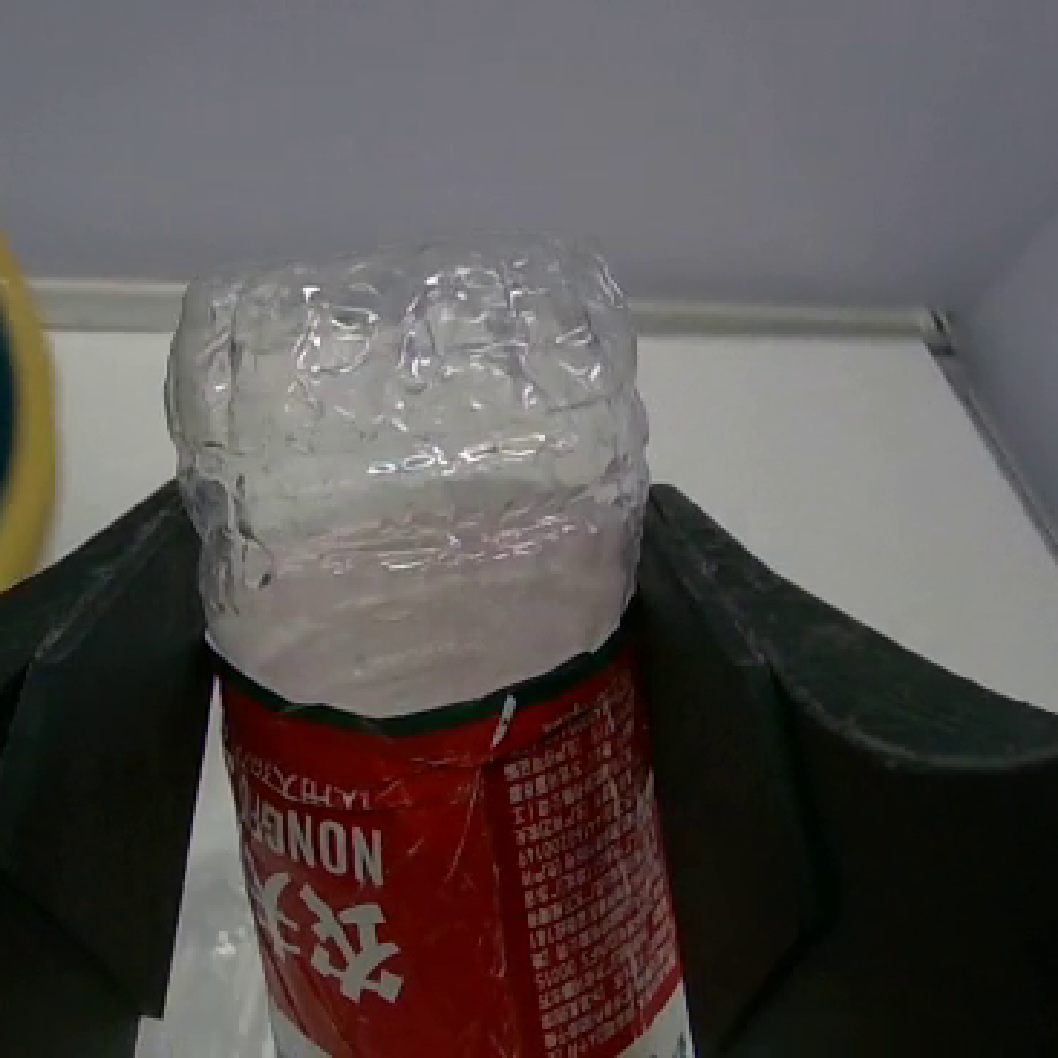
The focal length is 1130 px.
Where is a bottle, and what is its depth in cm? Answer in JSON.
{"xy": [407, 425], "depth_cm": 11.2}
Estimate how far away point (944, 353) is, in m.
0.958
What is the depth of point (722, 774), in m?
0.097
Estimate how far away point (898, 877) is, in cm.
5.6
